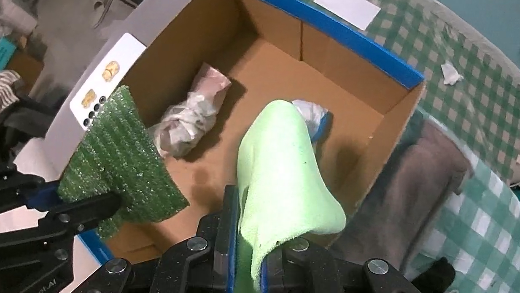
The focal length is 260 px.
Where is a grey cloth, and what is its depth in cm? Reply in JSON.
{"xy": [417, 175], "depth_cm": 21.0}
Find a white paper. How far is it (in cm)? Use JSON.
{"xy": [347, 5], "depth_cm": 70.6}
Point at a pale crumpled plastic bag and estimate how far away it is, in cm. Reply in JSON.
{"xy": [193, 112], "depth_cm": 28.3}
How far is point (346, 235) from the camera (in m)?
0.233
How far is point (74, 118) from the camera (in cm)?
36.1
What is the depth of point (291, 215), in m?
0.090
